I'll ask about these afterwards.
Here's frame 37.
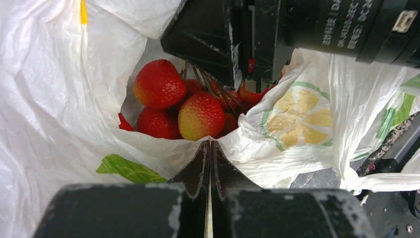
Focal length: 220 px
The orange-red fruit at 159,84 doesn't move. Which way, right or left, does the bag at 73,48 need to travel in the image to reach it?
right
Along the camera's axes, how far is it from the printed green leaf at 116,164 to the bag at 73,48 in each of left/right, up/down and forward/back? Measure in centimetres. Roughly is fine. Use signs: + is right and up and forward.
[-2, 8, -1]
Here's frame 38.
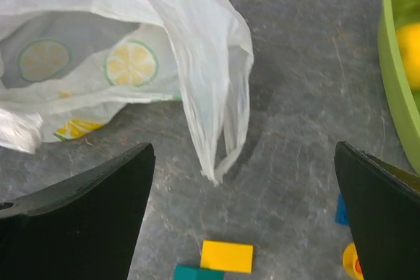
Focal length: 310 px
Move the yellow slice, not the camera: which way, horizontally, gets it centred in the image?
right
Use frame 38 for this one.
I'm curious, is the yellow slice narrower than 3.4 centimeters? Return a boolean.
False
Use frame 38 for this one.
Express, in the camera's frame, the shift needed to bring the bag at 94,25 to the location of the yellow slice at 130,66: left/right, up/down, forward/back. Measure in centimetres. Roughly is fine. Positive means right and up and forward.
[8, -7, -8]
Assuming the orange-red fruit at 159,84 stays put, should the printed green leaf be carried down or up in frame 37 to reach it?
up
